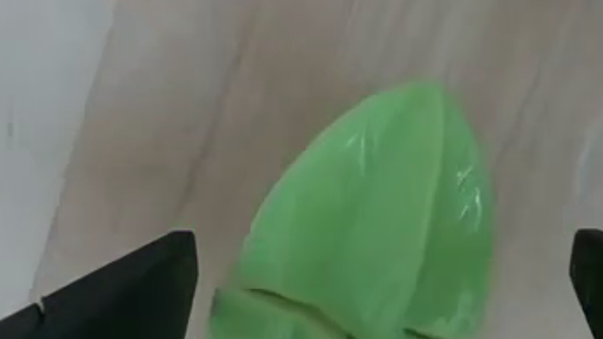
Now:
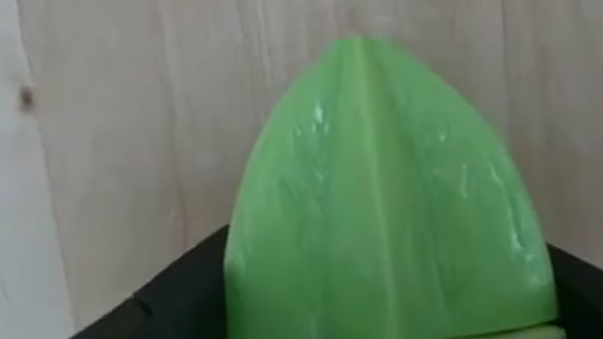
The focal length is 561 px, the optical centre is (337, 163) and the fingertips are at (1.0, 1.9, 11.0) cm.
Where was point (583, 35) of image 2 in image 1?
[563, 150]
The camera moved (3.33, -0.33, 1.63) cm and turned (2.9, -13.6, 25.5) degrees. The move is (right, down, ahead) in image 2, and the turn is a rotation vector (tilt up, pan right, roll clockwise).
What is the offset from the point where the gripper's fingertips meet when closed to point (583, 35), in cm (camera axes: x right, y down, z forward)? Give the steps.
Same point in image 1: (563, 150)
Lens distortion: small
Without the rotation = (563, 150) rotated by (-2.9, 13.6, -25.5) degrees = (705, 38)
Disparity in x = 705 - 583 = 122 px
Pixels from centre = 705 - 337 = 368 px
Depth = (focal length * move right - pixels from centre * move ahead) / disparity = (561 * 3.33 - 368 * 1.63) / 122 = (1868.13 - 599.84) / 122 = 1268.29 / 122 = 10.4 cm
Right of the camera = (x - centre x) * depth / focal length = (583 - 337) * 10.4 / 561 = 4.6 cm
Down from the camera = (y - centre y) * depth / focal length = (35 - 163) * 10.4 / 561 = -2.4 cm
From the fingertips = (right, down, depth) - fingertips = (4.6, -2.4, 10.4) - (1.0, 1.9, 11.0) = (3.6, -4.3, -0.6) cm
Is that point where the fingertips would close? no
